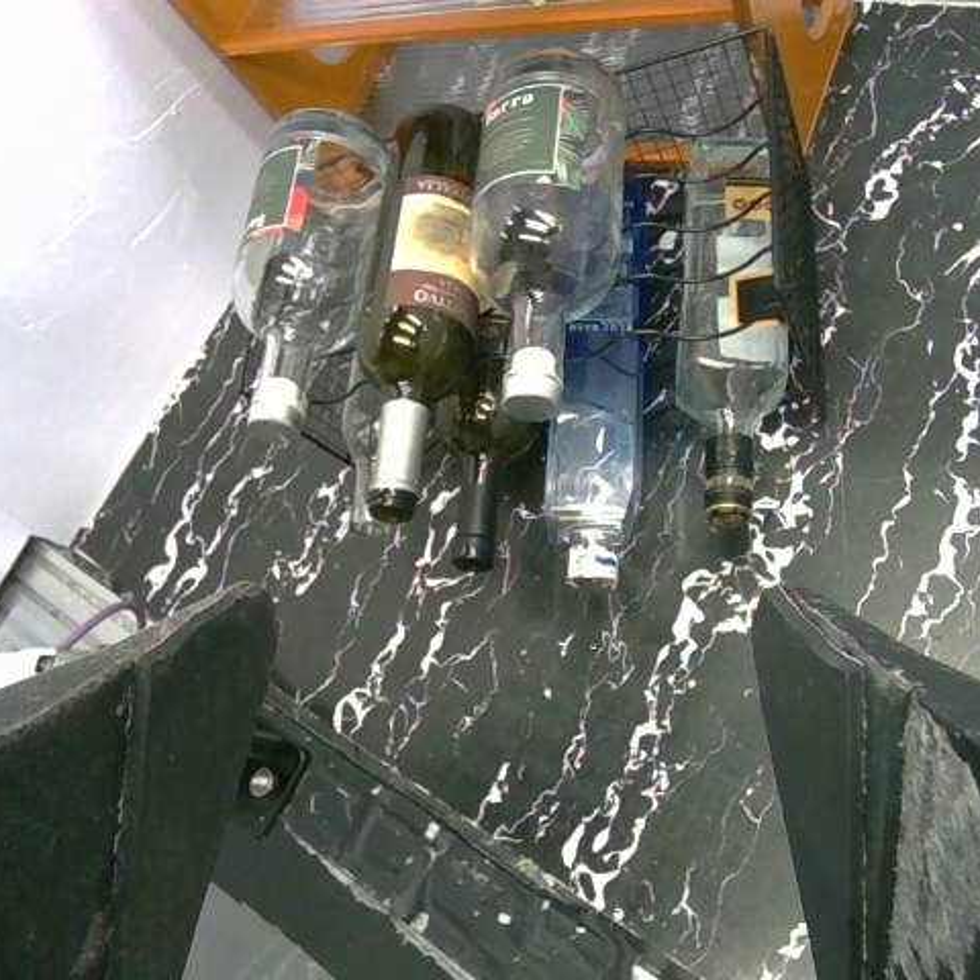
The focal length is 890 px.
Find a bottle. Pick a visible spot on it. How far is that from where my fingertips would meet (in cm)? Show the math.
Where the fingertips would meet: at (514, 604), depth ≈ 14.9 cm
Bottle: at (550, 174), depth ≈ 50.1 cm
Ahead = object depth - fingertip depth = 50.1 - 14.9 = 35.2 cm
Right of the fingertips ≈ 0.2 cm
Down from the fingertips ≈ -20.2 cm
Total distance = √(ahead² + right² + down²) = √(35.2² + 0.2² + (-20.2)²) = 40.6 cm
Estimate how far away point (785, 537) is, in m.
0.57
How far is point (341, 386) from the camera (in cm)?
68.8
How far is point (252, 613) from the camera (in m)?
0.14
